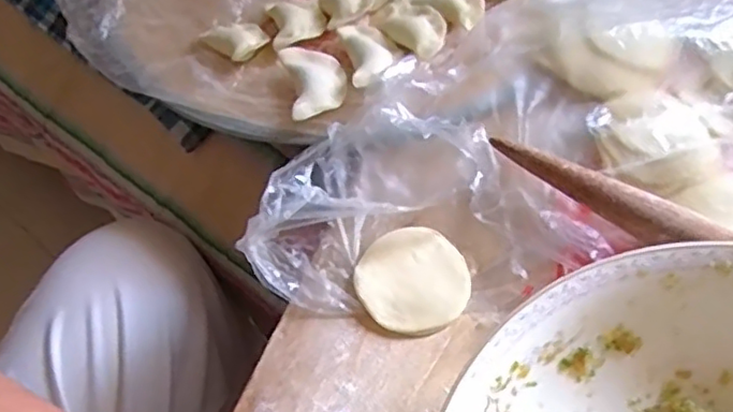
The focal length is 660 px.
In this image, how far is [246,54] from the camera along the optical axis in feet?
1.385

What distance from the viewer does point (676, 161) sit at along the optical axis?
33.9cm

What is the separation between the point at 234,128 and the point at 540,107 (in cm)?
18.3

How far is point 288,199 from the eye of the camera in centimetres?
32.4

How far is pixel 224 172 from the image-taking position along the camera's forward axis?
53.6cm

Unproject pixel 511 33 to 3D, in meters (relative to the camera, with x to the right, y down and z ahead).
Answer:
(0.085, -0.102, 0.396)

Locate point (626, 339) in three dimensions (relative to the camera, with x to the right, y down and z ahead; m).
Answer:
(0.105, 0.054, 0.270)

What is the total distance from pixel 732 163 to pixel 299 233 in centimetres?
22.2

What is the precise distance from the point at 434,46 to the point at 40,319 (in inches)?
12.00

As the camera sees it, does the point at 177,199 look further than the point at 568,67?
Yes

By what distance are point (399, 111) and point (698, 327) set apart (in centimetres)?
17.5

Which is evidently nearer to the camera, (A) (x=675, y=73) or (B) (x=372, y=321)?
(B) (x=372, y=321)

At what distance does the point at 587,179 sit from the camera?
1.071 feet

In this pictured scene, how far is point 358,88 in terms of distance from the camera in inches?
15.32

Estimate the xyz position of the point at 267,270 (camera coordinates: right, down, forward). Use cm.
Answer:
(-5.0, 3.3, 33.1)

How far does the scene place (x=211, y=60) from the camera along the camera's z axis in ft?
1.401

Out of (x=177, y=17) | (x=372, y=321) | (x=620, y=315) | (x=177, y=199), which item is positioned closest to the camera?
(x=620, y=315)

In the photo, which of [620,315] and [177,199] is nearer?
[620,315]

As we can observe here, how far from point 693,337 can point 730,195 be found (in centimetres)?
9.2

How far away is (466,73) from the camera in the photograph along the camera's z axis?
1.197ft

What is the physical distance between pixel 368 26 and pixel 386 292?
0.606ft

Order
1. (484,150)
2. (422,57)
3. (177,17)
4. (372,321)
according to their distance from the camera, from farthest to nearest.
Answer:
(177,17)
(422,57)
(484,150)
(372,321)

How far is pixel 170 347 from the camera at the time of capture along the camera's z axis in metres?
0.454
